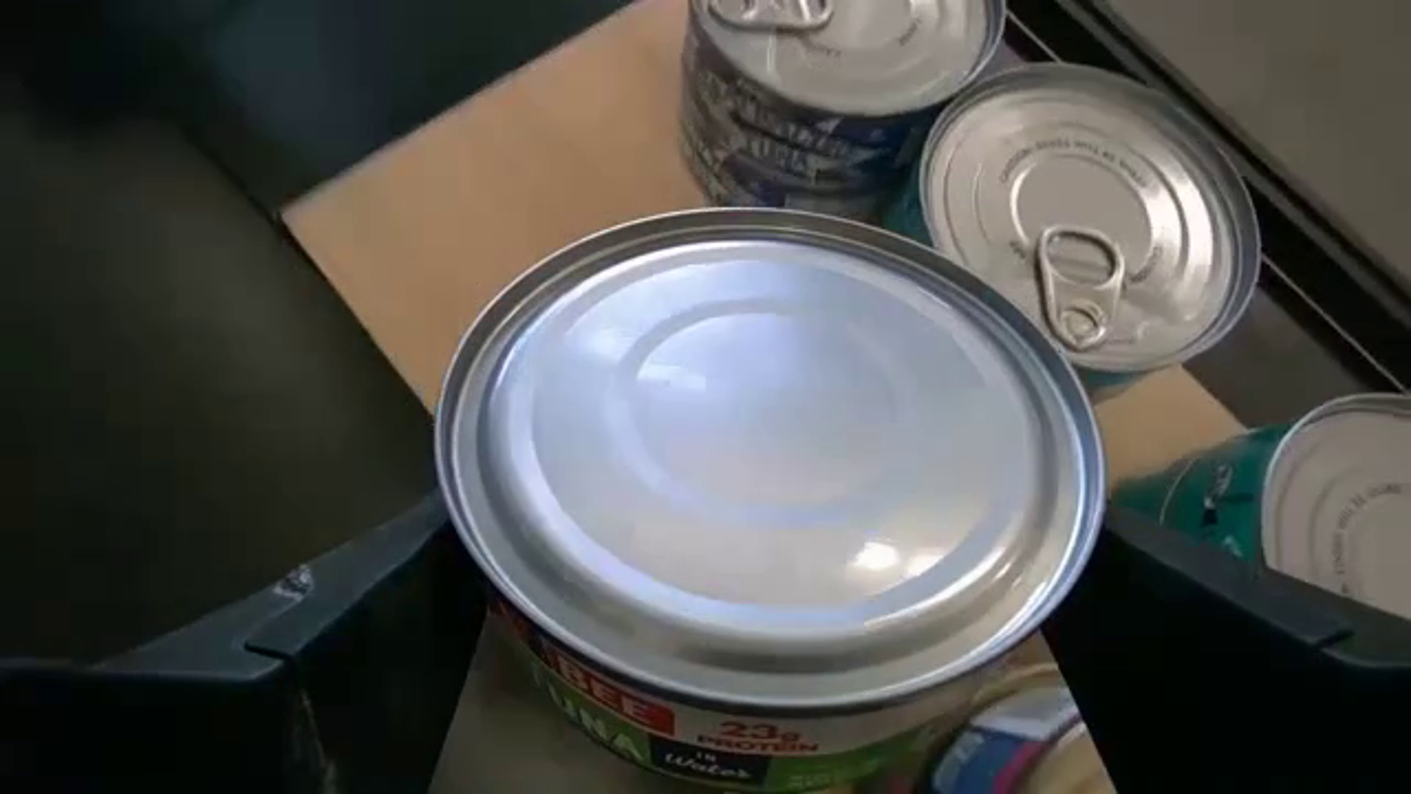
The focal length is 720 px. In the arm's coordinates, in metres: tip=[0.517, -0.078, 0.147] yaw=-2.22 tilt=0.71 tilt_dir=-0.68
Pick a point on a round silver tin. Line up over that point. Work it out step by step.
Round silver tin: at (768, 451)
Going straight down, the gripper lands at: (771, 519)
Gap right in the picture ≈ -0.004 m
Gap up in the picture ≈ 0.005 m
Picture right, in the arm's axes = (cos(yaw), sin(yaw)) = (cos(-2.22), sin(-2.22)) = (-0.605, -0.797)
Picture up, in the arm's axes = (-sin(yaw), cos(yaw)) = (0.797, -0.605)
Move = gap right × picture right + gap up × picture up = -0.004 × (-0.605, -0.797) + 0.005 × (0.797, -0.605) = (0.006, 0.000) m
Goal = tip + move = (0.517, -0.078) + (0.006, 0.000) = (0.523, -0.078) m
Distance to move = √(0.006² + 0.000²) = 0.006 m
Lined up before moving (within 0.02 m)? 0.006 < 0.02, so yes
